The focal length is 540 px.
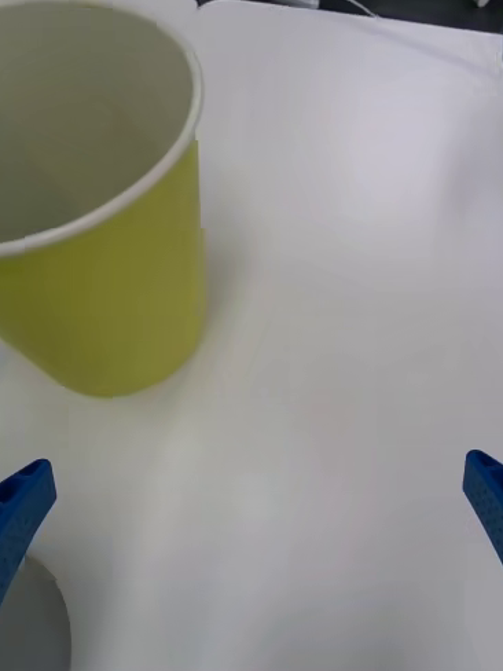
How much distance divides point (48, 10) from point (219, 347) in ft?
0.895

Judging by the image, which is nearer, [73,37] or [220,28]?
[73,37]

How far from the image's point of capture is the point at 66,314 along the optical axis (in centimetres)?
30.7

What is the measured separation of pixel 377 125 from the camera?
0.589 m

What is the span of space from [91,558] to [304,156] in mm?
431

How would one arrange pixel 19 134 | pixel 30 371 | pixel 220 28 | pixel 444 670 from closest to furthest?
pixel 444 670 < pixel 19 134 < pixel 30 371 < pixel 220 28

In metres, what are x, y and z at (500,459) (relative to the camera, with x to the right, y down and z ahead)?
(0.190, 0.095, 0.408)

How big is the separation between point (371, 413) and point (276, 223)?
21.0cm

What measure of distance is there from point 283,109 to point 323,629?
0.517 meters

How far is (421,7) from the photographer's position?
2.064 metres

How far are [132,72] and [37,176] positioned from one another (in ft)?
0.406

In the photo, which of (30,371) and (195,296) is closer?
(195,296)

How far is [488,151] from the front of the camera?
0.562m

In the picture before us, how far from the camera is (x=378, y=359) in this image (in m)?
0.454

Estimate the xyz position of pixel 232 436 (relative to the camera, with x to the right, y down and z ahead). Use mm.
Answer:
(-14, 79, 429)

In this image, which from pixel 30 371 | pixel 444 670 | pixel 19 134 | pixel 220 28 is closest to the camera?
pixel 444 670

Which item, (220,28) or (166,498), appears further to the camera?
(220,28)

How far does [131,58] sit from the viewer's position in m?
0.350

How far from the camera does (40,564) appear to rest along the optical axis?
0.393m

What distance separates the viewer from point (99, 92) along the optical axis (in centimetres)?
38.0

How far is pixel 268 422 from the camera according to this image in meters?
0.433

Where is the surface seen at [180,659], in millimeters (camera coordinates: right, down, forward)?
(-46, 212, 360)

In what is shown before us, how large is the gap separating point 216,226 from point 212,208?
24 mm
